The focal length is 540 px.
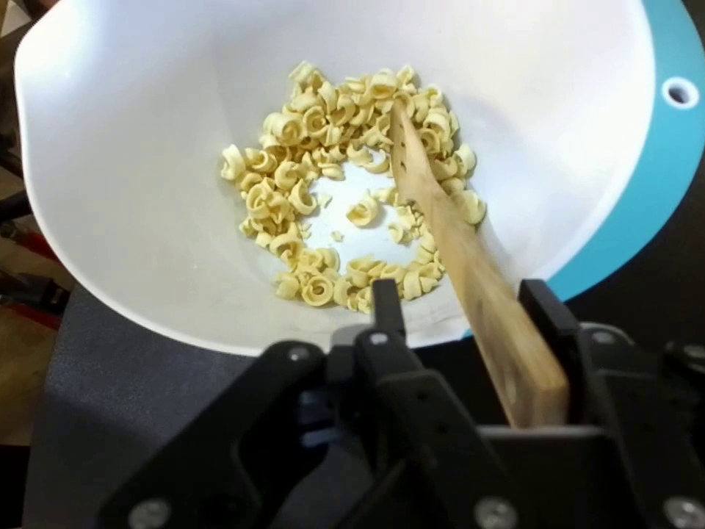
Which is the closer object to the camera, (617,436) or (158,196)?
(617,436)

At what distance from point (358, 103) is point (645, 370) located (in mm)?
305

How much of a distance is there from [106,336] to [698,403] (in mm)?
377

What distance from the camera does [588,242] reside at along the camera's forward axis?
193 millimetres

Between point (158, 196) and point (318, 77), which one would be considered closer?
point (158, 196)

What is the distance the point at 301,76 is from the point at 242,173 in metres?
0.08

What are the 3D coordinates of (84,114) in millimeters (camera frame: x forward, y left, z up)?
(293, 143, 80)

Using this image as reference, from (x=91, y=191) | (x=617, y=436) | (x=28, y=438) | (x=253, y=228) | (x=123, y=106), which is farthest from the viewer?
(x=28, y=438)

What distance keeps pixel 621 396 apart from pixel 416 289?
239 mm

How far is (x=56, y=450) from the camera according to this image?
0.37 m

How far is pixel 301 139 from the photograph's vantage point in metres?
0.38

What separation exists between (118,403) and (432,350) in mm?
217

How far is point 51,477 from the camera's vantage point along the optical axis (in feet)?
1.20

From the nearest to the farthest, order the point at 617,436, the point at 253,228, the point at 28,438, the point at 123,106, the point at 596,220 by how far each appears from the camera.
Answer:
the point at 617,436
the point at 596,220
the point at 123,106
the point at 253,228
the point at 28,438

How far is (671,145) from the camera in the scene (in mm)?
203

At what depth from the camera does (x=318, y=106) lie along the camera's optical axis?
14.99 inches

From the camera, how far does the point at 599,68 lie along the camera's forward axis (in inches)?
9.84

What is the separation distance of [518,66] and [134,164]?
0.756ft

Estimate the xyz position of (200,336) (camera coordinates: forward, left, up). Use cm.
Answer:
(20.6, 5.8, -2.7)

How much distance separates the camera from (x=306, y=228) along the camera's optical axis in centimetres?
38.5

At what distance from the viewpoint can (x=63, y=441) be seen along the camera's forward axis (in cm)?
37.1

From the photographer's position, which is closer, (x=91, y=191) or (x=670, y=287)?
(x=91, y=191)

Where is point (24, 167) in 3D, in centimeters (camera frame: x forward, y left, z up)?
(25.4, 15.2, 4.5)
